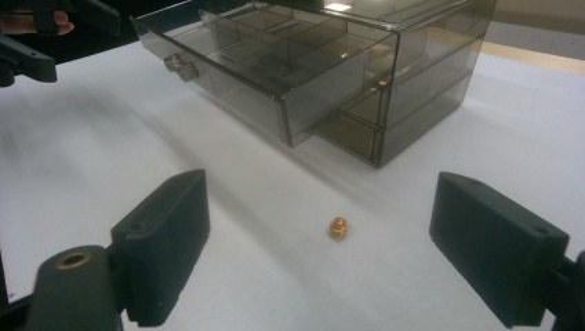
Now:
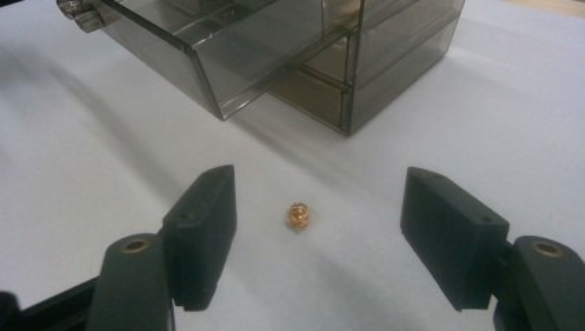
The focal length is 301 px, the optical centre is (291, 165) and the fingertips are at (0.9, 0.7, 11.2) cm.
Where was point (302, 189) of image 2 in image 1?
[340, 208]
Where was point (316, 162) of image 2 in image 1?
[351, 187]
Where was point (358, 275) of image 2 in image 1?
[389, 277]
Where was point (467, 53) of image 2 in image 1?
[480, 103]
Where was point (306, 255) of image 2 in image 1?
[346, 261]
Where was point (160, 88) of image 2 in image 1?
[219, 125]
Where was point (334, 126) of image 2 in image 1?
[366, 159]
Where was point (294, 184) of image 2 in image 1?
[333, 204]
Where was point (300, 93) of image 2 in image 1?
[338, 132]
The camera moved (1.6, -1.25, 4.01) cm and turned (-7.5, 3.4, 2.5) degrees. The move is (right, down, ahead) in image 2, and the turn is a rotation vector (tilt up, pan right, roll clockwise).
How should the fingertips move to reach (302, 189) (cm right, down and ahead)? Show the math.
In image 1: (340, 208)
Lens distortion: small
Without the rotation = (340, 208) rotated by (7.5, -3.4, -2.5) degrees = (322, 166)
Disparity in y = 166 - 189 = -23 px
Pixels from centre = 166 - 165 = 1 px
Depth = (focal length · move down - pixels from centre · move ahead) / disparity = (301 · (-1.25) - 1 · 4.01) / (-23) = (-376.25 - 4.01) / (-23) = -380.26 / (-23) = 16.5 cm
Right of the camera = (x - centre x) · depth / focal length = (302 - 291) · 16.5 / 301 = 0.6 cm
Down from the camera = (y - centre y) · depth / focal length = (189 - 165) · 16.5 / 301 = 1.3 cm
Offset = (right, down, depth) - fingertips = (0.6, 1.3, 16.5) - (0.9, 0.7, 11.2) = (-0.3, 0.6, 5.3) cm
Between the fingers? no
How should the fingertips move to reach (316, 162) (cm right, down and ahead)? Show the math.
In image 1: (351, 187)
Lens distortion: small
Without the rotation = (351, 187) rotated by (7.5, -3.4, -2.5) degrees = (333, 145)
Disparity in x = 333 - 316 = 17 px
Pixels from centre = 333 - 291 = 42 px
Depth = (focal length · move right - pixels from centre · move ahead) / disparity = (301 · 1.6 - 42 · 4.01) / 17 = (481.6 - 168.42) / 17 = 313.18 / 17 = 18.4 cm
Right of the camera = (x - centre x) · depth / focal length = (316 - 291) · 18.4 / 301 = 1.5 cm
Down from the camera = (y - centre y) · depth / focal length = (162 - 165) · 18.4 / 301 = -0.2 cm
Offset = (right, down, depth) - fingertips = (1.5, -0.2, 18.4) - (0.9, 0.7, 11.2) = (0.6, -0.9, 7.2) cm
Between the fingers? no
